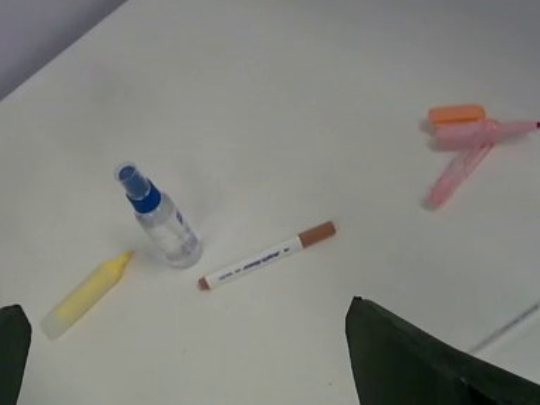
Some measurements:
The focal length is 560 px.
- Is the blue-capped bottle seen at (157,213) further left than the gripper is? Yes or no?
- Yes
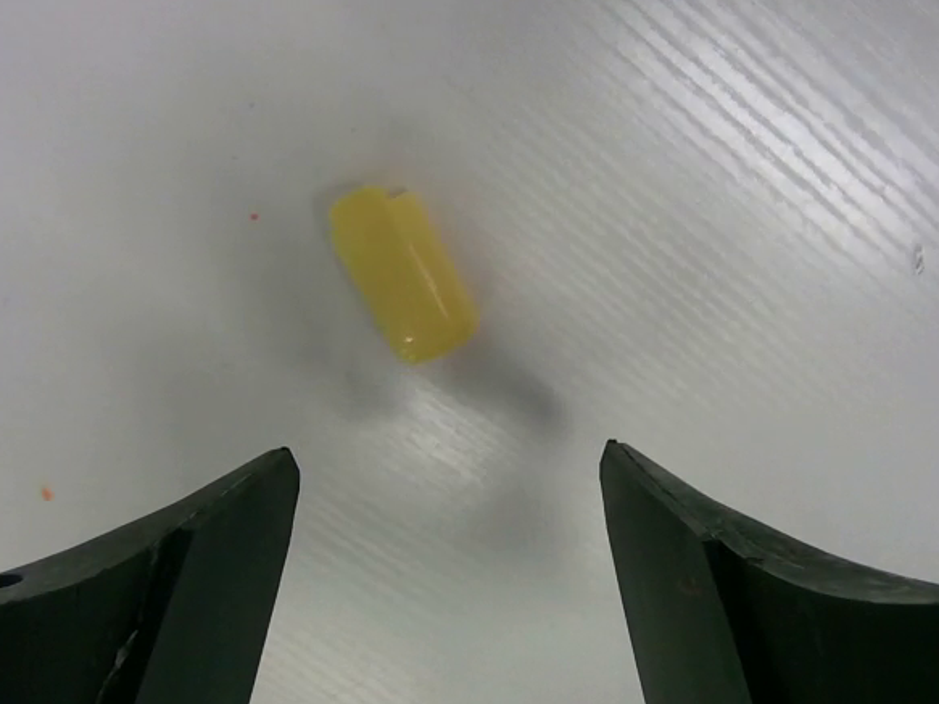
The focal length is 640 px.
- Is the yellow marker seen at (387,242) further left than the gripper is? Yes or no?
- Yes
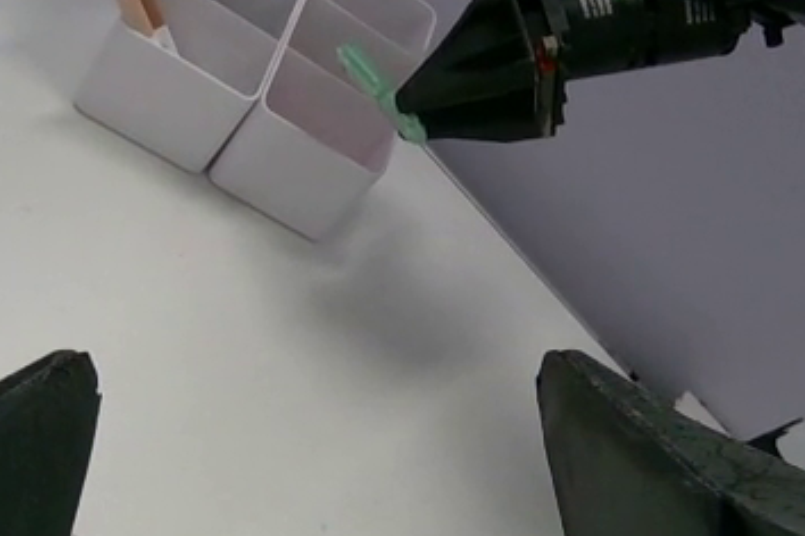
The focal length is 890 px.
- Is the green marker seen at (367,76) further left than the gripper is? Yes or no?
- No
